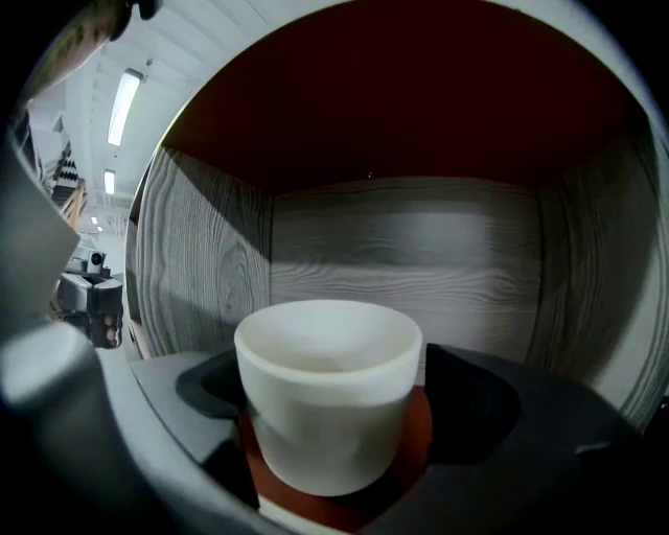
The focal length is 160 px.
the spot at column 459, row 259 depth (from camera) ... 375 mm
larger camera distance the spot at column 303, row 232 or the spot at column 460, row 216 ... the spot at column 303, row 232
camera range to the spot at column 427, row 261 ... 408 mm
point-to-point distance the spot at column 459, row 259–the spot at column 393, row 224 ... 213 mm
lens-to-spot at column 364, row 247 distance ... 466 mm
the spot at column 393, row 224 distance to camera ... 432 mm
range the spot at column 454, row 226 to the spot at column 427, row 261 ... 128 mm
